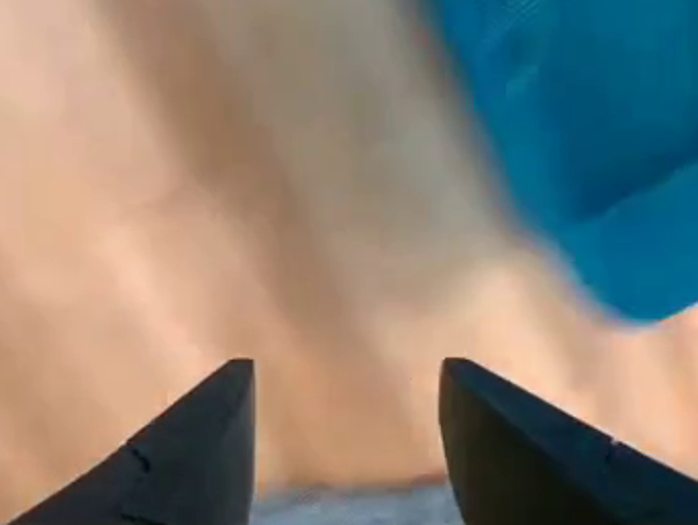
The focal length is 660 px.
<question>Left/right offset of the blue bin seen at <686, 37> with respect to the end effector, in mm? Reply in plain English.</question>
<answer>The left/right gap between the gripper fingers and the blue bin seen at <686, 37> measures 132 millimeters right.</answer>
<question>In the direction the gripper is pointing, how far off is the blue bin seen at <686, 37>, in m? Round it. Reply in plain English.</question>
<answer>Along the tool axis, the blue bin seen at <686, 37> sits beyond the tool tip by 0.16 meters.</answer>
